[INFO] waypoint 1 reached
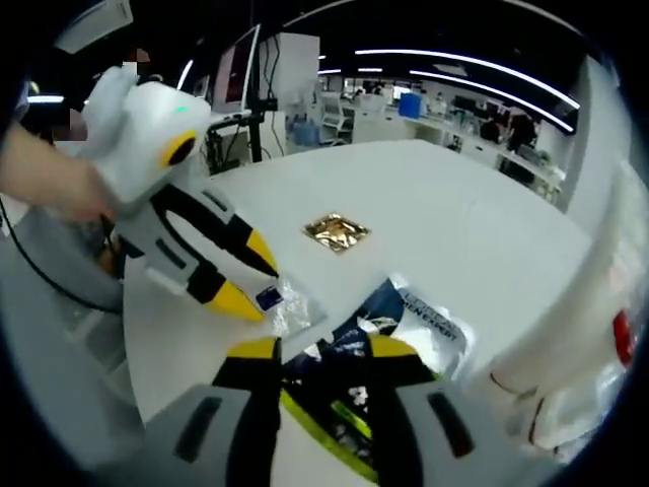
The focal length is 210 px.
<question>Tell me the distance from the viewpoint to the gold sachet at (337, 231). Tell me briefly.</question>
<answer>About 26.9 centimetres from the camera.</answer>
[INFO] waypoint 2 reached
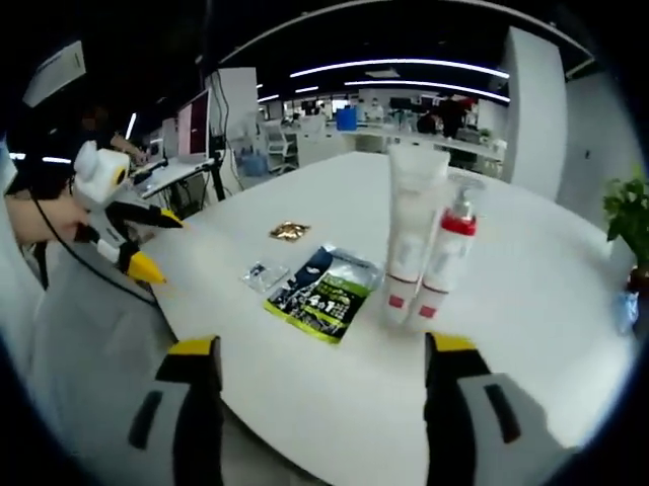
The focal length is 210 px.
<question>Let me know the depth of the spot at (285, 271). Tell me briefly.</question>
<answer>Maybe 32.3 centimetres.</answer>
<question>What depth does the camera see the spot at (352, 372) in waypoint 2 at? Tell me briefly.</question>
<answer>18.2 centimetres.</answer>
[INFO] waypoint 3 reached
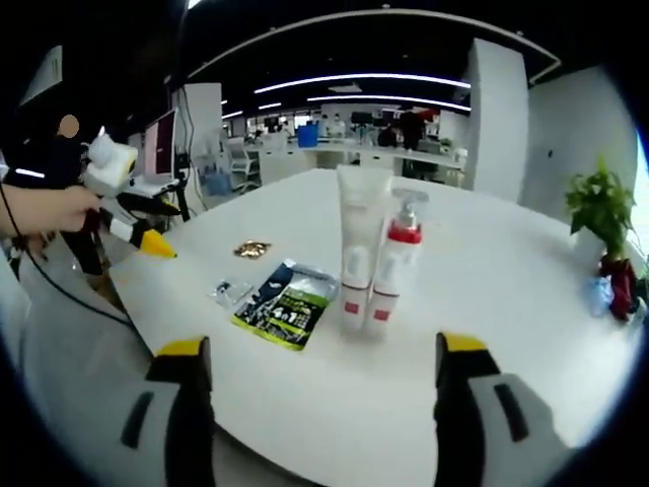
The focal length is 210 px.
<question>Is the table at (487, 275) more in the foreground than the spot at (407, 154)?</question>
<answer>Yes</answer>
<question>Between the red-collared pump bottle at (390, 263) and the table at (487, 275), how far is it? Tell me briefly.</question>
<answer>Just about 29.8 centimetres.</answer>
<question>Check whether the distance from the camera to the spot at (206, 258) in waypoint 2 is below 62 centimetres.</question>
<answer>Yes</answer>
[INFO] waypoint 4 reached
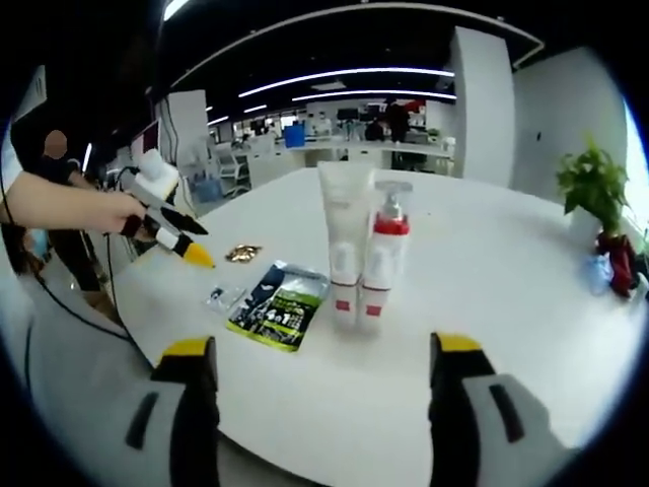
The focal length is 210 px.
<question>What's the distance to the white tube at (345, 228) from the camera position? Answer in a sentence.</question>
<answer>It's about 23.4 centimetres away.</answer>
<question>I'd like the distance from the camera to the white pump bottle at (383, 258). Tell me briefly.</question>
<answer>Roughly 18.5 centimetres.</answer>
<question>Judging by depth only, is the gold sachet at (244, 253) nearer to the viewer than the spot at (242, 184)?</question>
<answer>Yes</answer>
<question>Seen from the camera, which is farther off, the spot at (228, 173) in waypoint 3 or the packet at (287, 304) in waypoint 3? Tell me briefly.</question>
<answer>Looks like the spot at (228, 173) in waypoint 3.</answer>
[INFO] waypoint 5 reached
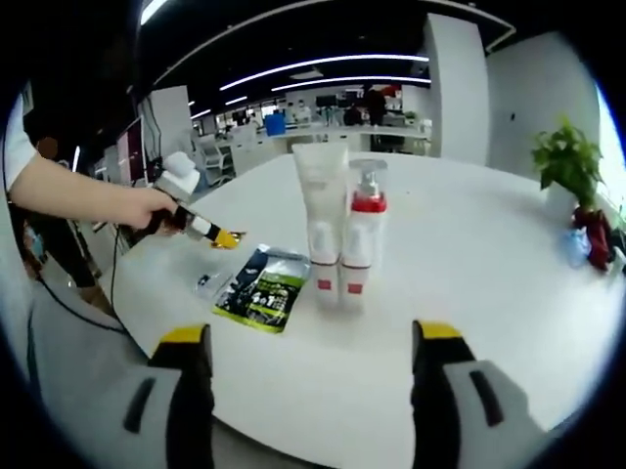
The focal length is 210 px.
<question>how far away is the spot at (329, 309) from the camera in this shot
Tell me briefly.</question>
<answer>23.9 centimetres from the camera.</answer>
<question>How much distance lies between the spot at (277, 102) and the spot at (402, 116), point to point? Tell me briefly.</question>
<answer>Approximately 364.8 centimetres.</answer>
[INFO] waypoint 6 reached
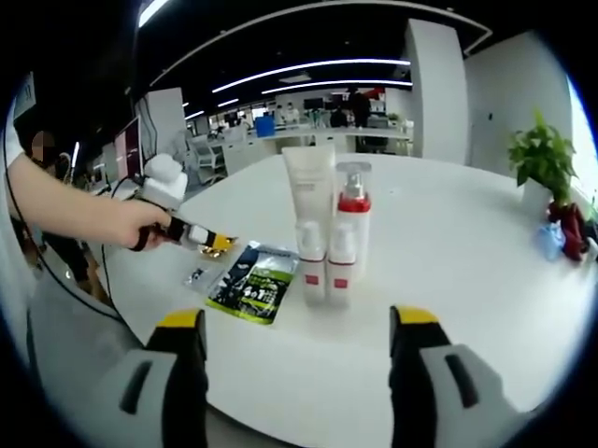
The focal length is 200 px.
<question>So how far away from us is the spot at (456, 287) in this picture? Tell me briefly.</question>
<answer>Somewhere near 21.2 centimetres.</answer>
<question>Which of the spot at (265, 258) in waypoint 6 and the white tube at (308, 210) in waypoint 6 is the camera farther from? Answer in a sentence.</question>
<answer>The spot at (265, 258) in waypoint 6, it's more distant.</answer>
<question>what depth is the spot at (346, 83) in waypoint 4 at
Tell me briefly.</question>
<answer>About 430.5 centimetres from the camera.</answer>
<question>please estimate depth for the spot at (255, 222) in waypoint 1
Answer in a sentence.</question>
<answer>It's 28.4 centimetres away.</answer>
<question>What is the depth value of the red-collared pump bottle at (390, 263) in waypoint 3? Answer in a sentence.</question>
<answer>The camera is 18.7 centimetres from the red-collared pump bottle at (390, 263) in waypoint 3.</answer>
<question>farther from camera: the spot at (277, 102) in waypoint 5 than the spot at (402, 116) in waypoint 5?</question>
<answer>Yes</answer>
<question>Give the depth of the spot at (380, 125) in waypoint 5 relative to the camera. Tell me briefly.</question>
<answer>About 313.3 centimetres.</answer>
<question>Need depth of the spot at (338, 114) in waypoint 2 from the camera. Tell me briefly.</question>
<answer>Close to 257.0 centimetres.</answer>
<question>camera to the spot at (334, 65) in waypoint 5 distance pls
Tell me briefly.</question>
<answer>398.0 centimetres from the camera.</answer>
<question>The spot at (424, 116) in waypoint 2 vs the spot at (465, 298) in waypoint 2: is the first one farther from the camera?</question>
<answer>Yes</answer>
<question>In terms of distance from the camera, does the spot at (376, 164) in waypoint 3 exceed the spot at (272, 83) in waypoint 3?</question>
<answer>No</answer>
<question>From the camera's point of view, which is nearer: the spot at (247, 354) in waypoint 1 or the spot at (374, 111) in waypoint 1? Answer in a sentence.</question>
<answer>I'd say the spot at (247, 354) in waypoint 1.</answer>
